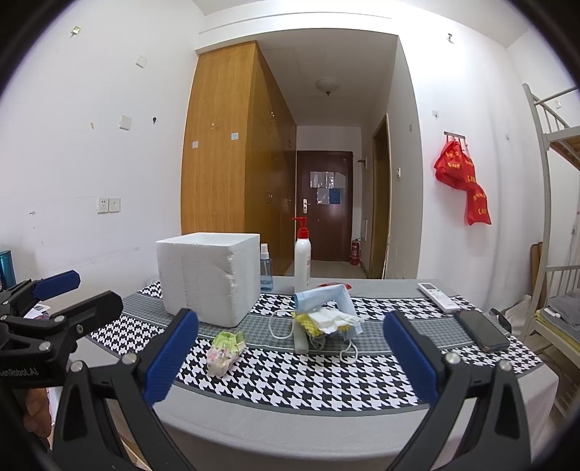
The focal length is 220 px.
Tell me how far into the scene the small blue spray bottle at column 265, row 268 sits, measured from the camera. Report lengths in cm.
59.8
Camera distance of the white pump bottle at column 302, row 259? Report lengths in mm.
545
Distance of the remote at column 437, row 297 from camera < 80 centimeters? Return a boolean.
true
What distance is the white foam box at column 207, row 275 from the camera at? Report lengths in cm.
38.2
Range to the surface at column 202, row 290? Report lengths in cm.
38.9
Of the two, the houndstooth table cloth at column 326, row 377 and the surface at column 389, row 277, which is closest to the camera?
houndstooth table cloth at column 326, row 377
